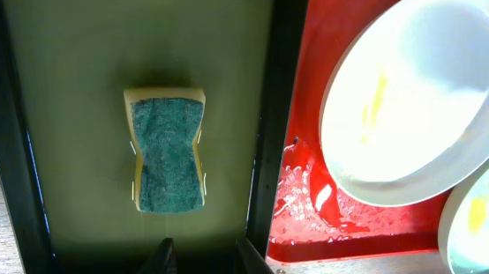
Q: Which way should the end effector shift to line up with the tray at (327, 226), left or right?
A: right
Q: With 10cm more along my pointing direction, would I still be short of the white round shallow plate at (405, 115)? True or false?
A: true
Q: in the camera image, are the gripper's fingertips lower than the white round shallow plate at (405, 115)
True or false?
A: true
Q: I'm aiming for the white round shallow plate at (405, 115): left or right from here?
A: right
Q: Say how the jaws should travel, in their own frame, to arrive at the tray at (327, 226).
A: right by 12.3cm, down by 12.6cm, forward by 15.8cm
